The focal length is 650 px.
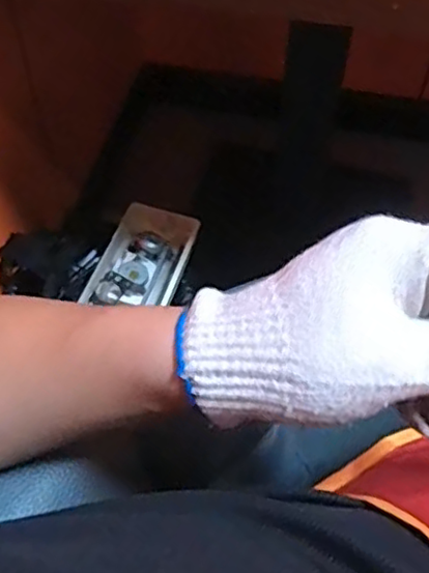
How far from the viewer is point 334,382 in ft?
0.851

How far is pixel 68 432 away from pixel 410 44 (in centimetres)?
114.1

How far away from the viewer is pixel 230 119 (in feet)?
4.786

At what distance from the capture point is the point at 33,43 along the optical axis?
0.805m

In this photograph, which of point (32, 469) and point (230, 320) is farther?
point (32, 469)

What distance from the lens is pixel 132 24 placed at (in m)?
1.018

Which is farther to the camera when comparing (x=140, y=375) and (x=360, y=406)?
(x=140, y=375)

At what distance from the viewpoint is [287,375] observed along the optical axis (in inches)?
10.43

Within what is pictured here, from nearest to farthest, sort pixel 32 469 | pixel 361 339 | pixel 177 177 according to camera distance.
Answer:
pixel 361 339, pixel 32 469, pixel 177 177

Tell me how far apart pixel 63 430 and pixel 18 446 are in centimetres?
2.8

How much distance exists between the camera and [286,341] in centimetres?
26.5

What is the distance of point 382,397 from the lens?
0.860 ft

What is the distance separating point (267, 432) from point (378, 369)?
238 millimetres

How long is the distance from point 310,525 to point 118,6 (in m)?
0.878

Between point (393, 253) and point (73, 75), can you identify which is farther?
point (73, 75)

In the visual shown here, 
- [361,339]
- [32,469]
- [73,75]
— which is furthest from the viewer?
[73,75]

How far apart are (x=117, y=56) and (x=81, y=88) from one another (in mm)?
103

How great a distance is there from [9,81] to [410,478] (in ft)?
2.198

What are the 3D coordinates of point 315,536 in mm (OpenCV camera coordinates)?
(40, 99, 278)

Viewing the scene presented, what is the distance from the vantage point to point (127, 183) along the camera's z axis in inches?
57.89

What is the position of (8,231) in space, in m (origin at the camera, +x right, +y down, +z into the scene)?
(-0.287, -0.076, 0.895)

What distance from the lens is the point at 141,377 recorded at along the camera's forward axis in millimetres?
290

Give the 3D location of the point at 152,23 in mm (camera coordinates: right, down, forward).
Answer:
(-106, -453, 1071)
